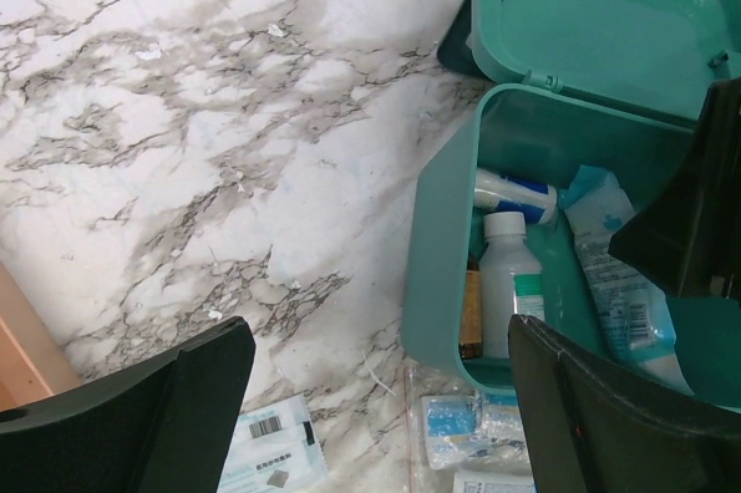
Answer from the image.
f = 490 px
Would sliding the white bottle near <511, 268> a little rightward in the image bring it nearer to the white blue-printed gauze packet near <275, 458>?
no
Camera's view: is leftward or rightward the way to push the brown bottle near <468, 349> so it ends up touching the white blue-printed gauze packet near <275, 458>?
leftward
Going from the top of the image toward the bottom, which do you get to later: the white bottle near <511, 268> or the brown bottle near <468, 349>?
the brown bottle
Which side of the white bottle near <511, 268> is its near side to the gripper, left or right, as the camera sees it?
left
